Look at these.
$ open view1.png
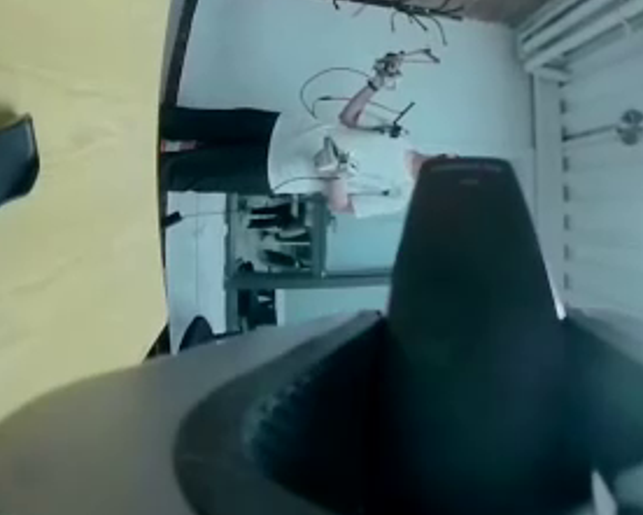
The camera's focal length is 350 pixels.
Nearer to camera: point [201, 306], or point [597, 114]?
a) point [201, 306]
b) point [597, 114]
b) point [597, 114]
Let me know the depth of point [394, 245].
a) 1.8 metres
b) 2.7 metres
b) 2.7 metres
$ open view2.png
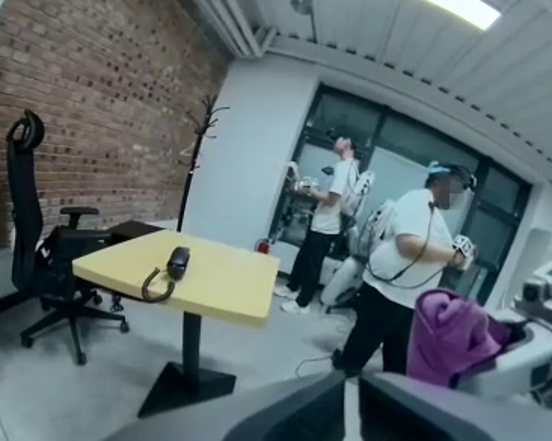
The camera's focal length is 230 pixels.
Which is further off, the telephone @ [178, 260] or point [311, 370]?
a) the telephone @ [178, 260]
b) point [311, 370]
b) point [311, 370]
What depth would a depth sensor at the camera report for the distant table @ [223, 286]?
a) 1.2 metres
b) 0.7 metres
b) 0.7 metres
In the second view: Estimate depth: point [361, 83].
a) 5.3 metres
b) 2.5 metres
b) 2.5 metres
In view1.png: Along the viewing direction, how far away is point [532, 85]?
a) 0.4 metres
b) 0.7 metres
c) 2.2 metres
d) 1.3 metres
c) 2.2 metres
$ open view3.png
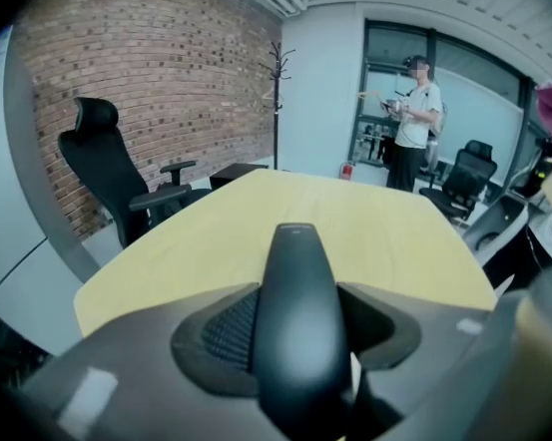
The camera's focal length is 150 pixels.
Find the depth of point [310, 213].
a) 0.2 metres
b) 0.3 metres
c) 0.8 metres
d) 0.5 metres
b) 0.3 metres
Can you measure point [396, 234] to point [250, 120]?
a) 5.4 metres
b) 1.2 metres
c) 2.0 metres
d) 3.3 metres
c) 2.0 metres
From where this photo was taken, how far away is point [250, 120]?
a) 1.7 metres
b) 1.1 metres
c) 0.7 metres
a) 1.7 metres
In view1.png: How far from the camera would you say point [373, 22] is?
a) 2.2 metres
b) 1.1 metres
a) 2.2 metres
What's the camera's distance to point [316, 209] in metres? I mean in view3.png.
0.3 metres
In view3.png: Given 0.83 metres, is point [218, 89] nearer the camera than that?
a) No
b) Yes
a) No
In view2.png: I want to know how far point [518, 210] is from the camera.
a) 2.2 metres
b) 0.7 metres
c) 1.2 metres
a) 2.2 metres
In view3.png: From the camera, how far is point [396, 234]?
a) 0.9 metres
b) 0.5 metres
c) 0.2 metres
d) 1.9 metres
c) 0.2 metres
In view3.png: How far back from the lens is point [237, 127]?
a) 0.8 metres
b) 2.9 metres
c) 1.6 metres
c) 1.6 metres
